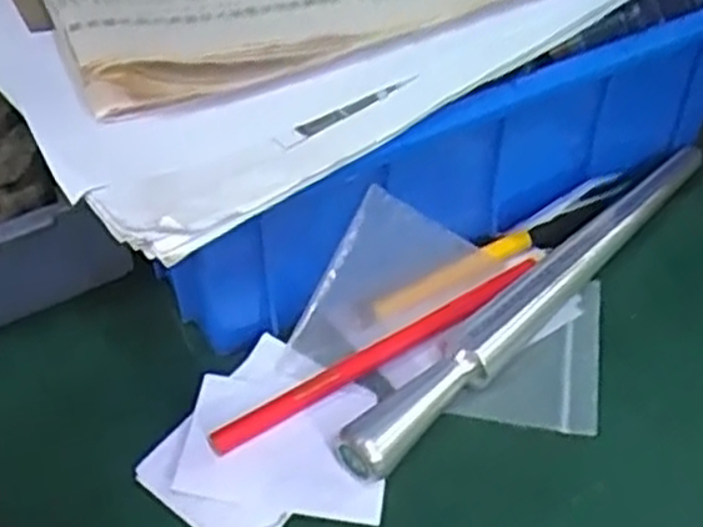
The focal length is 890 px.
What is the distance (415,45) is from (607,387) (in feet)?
0.498

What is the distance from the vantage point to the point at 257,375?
34.4 centimetres

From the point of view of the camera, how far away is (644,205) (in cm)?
39.9

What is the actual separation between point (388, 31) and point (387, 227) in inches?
3.04

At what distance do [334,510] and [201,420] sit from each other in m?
0.061

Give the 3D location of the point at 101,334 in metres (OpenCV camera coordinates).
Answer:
(-0.106, 0.030, 0.375)

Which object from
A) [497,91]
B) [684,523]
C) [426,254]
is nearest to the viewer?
[684,523]

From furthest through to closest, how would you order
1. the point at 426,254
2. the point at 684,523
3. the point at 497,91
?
1. the point at 426,254
2. the point at 497,91
3. the point at 684,523

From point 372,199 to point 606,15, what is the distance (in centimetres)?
12.2

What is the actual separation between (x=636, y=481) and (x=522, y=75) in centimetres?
15.6

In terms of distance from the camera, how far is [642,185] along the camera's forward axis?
0.406 meters

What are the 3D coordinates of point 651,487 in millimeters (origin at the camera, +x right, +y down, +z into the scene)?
(105, 79, 315)

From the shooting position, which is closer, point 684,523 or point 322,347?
point 684,523

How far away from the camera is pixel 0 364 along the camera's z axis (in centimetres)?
37.2

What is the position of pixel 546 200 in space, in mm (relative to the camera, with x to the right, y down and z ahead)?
(87, -28, 401)

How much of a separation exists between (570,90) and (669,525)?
168 millimetres

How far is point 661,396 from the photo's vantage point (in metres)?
0.342

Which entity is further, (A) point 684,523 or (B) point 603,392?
(B) point 603,392

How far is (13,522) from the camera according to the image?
308mm

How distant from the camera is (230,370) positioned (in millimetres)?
348

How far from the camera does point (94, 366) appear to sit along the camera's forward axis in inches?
14.32

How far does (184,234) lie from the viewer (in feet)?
0.916
